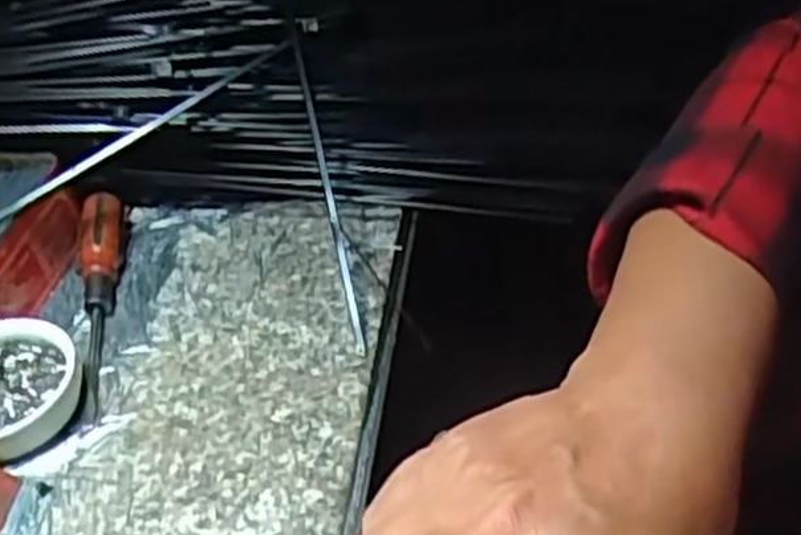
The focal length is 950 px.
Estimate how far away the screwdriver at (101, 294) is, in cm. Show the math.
Edge pixels: (105, 192), (90, 422)
True span across the view ≈ 11.6 cm
Span in pixels = sqrt((105 - 90)^2 + (422 - 192)^2) = 230 px
Depth = focal length * true span / span in pixels = 950 * 11.6 / 230 = 47.9 cm
